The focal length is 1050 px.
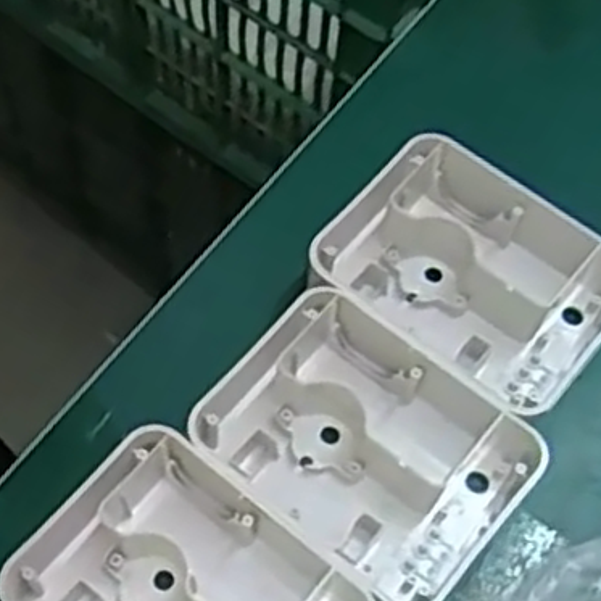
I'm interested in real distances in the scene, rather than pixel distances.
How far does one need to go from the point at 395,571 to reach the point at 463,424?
0.238 feet

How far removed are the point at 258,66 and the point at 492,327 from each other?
0.412m

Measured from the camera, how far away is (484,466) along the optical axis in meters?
0.470

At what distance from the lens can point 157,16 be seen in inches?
34.49

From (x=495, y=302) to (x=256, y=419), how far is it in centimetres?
12.4

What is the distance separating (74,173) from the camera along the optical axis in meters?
1.244

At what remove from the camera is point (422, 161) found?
510mm

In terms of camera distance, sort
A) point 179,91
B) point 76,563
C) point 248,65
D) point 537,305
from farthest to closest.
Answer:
point 179,91 > point 248,65 > point 537,305 > point 76,563

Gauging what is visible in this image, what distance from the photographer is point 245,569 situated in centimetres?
44.2

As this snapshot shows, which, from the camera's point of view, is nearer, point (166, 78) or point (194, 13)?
point (194, 13)

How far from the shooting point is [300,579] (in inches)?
17.11

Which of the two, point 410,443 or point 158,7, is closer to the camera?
point 410,443

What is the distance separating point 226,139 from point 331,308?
499mm

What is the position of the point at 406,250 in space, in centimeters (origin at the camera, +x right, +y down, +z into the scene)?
(5.1, -2.4, 51.3)

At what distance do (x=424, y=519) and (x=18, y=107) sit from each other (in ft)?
3.044

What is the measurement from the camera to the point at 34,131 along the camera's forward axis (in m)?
1.252

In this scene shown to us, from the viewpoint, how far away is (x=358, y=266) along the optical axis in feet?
1.678

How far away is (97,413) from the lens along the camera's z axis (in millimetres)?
490

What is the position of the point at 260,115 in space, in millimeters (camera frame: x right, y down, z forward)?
(-33, -151, 873)

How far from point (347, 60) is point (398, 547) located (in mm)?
405

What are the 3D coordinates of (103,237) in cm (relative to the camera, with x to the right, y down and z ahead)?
(-25.2, -8.1, 134.4)

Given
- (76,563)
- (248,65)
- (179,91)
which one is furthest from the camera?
(179,91)

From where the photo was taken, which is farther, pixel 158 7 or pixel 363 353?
pixel 158 7
